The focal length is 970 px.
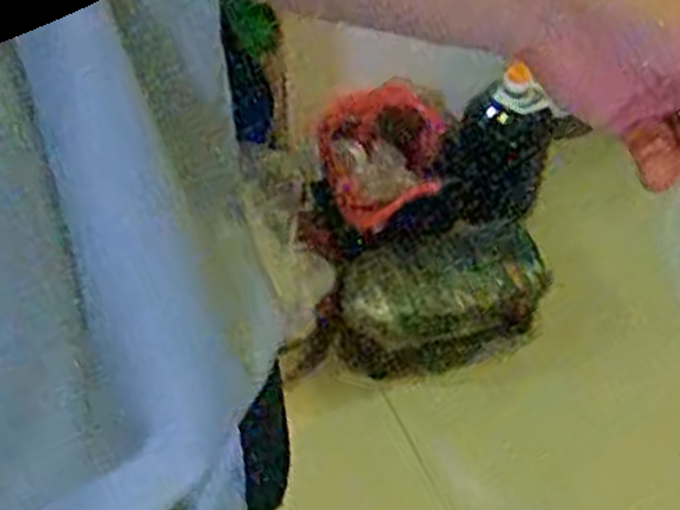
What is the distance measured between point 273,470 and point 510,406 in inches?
38.59

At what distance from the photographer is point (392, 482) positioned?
1.534m

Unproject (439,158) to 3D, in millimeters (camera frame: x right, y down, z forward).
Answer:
(164, -159, 1585)

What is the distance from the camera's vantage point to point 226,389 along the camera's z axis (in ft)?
1.351

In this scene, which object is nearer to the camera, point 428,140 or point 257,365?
point 257,365

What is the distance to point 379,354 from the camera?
61.29 inches

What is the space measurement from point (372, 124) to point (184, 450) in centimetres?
121.2

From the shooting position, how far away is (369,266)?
153.4 centimetres

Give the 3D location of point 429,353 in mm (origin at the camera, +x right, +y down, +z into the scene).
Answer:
(144, 157, 1538)

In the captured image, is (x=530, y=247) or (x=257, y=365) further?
(x=530, y=247)

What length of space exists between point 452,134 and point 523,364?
39.6 cm

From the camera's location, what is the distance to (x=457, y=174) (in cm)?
157.9

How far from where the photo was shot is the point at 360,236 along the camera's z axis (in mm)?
1549

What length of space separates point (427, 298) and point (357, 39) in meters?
0.477

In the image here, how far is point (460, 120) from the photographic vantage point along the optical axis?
1.624 m

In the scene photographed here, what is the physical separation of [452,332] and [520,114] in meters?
0.379

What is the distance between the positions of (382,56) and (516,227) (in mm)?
393

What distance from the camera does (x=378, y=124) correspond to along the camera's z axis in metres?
1.584

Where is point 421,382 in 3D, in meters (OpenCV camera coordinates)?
(0.131, 0.205, 1.546)

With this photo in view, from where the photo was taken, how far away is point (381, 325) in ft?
5.045
